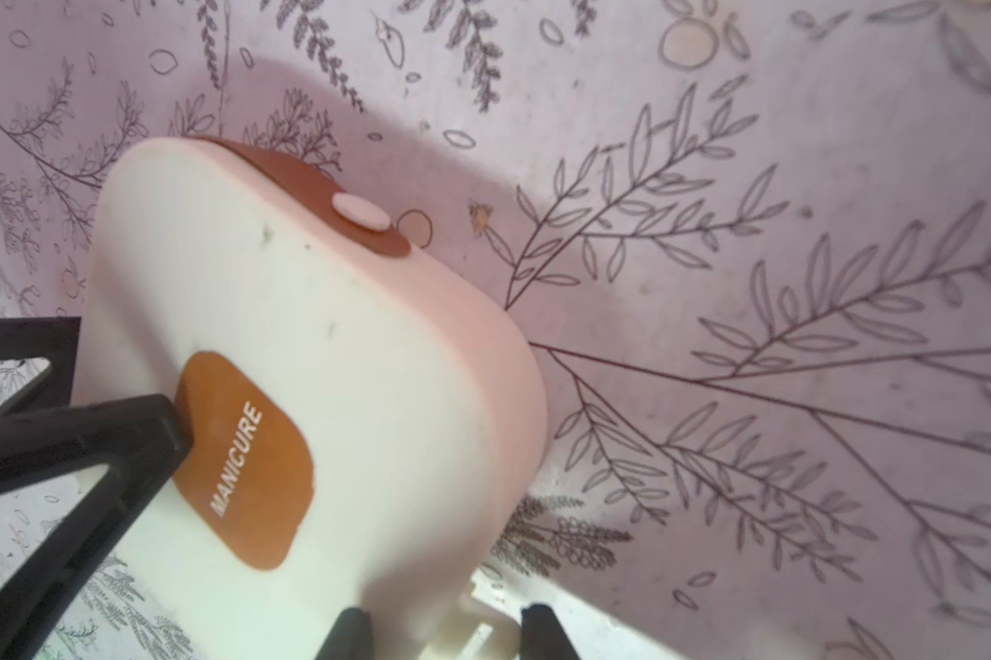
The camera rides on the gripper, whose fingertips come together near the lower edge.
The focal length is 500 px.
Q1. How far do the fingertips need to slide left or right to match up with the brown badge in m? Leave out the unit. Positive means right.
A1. -0.042

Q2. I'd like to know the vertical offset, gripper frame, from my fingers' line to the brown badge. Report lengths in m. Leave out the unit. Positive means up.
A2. +0.024

